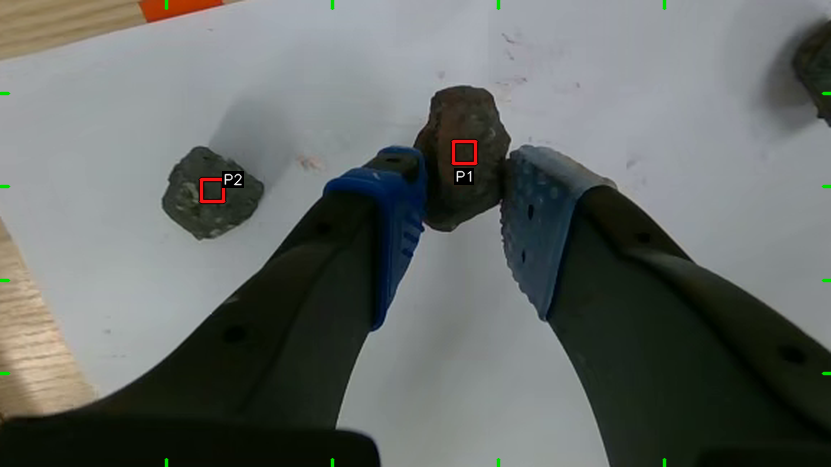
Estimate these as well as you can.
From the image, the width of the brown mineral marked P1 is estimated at 20 millimeters.
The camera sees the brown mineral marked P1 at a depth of 135 millimeters.
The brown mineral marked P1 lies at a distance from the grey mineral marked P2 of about 61 millimeters.
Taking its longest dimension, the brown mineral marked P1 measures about 33 millimeters.
